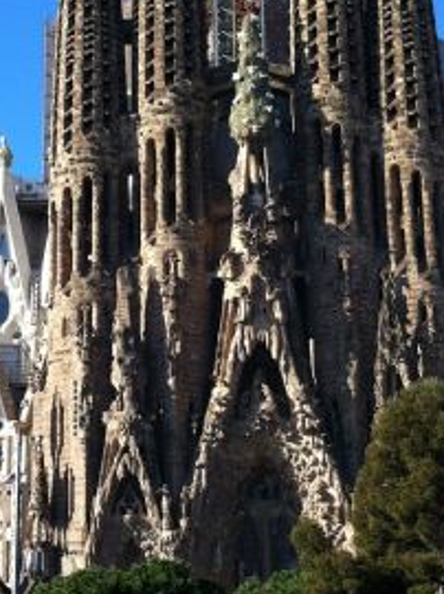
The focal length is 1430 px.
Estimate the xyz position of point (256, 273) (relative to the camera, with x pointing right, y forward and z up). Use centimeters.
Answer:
(137, 5822, 94)

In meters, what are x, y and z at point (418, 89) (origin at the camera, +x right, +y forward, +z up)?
(8.47, 62.40, 8.97)

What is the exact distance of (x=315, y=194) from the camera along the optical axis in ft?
201

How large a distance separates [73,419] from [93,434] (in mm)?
1138

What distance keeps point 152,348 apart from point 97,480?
591 cm

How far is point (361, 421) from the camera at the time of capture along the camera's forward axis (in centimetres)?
5703

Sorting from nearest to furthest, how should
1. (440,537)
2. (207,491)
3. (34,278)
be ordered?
(440,537), (207,491), (34,278)

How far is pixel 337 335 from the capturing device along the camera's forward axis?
5880cm

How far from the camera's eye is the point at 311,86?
62.5 m

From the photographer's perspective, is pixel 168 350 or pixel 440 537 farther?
pixel 168 350

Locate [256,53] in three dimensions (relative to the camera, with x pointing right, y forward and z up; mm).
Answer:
(1483, 62871, 10633)

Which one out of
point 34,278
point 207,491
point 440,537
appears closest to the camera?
point 440,537

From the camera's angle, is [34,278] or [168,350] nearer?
[168,350]

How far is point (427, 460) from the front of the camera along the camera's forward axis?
1358 inches

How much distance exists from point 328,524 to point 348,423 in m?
4.34

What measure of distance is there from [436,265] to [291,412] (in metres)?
9.02

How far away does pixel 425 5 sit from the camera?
212 ft

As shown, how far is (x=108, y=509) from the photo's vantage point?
5613cm

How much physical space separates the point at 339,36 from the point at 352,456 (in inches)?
730

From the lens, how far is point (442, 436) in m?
35.3

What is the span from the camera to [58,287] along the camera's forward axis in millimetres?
61547

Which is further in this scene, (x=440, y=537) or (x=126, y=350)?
(x=126, y=350)

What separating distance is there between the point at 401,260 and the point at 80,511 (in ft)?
55.2
